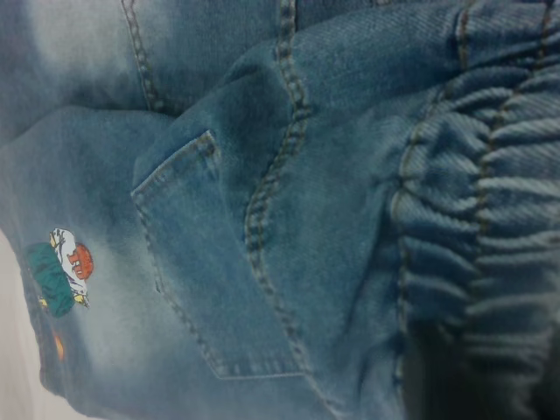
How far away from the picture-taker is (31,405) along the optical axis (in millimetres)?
530
